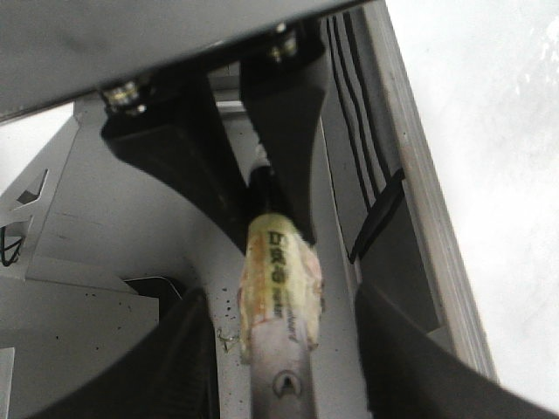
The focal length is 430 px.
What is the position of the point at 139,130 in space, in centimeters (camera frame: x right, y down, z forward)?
(-3.5, -1.7, 10.4)

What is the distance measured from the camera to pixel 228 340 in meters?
1.03

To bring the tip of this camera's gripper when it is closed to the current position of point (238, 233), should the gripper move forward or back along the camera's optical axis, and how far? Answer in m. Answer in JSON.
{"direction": "forward", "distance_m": 0.025}

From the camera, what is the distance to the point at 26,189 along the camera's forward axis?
46.0 centimetres

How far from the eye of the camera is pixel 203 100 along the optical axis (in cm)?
13.2

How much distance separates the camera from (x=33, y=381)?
1.666 ft

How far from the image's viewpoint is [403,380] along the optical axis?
2.89 inches

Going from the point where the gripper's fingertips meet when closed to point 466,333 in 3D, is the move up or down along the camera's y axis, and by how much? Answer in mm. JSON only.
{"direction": "down", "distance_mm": 42}

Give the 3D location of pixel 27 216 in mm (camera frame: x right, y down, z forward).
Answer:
(-280, 18, 473)

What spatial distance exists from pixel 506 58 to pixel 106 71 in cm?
25.3

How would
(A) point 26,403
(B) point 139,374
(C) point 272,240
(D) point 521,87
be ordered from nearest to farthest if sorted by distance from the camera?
(B) point 139,374 → (C) point 272,240 → (D) point 521,87 → (A) point 26,403

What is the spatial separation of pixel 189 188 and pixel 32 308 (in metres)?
0.52

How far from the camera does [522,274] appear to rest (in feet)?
0.75

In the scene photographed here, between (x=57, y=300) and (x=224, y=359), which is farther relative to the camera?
(x=224, y=359)

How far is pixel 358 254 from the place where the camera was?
633 mm

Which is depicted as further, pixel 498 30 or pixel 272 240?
pixel 498 30

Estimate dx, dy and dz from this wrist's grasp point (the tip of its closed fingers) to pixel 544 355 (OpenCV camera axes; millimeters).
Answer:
(128, 45, 95)

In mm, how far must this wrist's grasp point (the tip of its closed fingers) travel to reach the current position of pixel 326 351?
958

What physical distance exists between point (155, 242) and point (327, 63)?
1117mm

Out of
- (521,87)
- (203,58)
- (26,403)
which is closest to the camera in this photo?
(203,58)

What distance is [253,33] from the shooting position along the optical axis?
0.259ft

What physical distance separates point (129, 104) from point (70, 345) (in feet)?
1.93

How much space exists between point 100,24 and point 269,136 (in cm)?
5.2

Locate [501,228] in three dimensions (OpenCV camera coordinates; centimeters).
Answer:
(12.2, 1.6, 24.1)

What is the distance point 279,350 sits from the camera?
0.319 ft

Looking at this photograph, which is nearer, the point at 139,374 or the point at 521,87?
the point at 139,374

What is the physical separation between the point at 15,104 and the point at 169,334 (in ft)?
0.17
